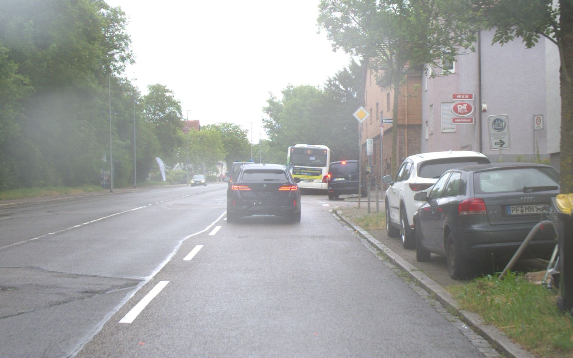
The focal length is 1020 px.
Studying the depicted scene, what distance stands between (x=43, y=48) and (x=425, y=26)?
35.9m

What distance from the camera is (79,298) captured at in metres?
10.7

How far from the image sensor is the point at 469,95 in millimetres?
44530

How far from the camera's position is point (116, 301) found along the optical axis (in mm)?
10709

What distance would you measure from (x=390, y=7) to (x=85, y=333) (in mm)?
17150

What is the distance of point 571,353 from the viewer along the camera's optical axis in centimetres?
762

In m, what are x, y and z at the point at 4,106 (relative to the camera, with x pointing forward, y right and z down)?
(47.24, -12.94, -3.17)

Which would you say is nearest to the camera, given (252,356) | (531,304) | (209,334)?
(252,356)

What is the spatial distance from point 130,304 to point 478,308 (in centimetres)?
353

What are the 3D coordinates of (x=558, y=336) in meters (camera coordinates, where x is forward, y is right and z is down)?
(8.19, 2.19, 1.28)

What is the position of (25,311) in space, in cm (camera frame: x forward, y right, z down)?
(993, -252, 131)

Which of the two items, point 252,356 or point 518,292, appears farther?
point 518,292

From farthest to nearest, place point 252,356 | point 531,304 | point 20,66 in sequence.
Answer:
point 20,66 > point 531,304 > point 252,356

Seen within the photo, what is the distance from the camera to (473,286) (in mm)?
11545

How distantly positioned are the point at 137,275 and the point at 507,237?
4.70 m

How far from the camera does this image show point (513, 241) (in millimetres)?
12318

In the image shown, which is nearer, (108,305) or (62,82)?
(108,305)

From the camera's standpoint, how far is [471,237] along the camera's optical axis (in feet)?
40.7

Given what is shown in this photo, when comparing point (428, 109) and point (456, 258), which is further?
point (428, 109)

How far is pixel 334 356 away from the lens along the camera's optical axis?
7.91 meters

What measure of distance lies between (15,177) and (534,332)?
175ft

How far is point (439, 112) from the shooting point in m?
50.0

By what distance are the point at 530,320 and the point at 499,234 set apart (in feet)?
11.3
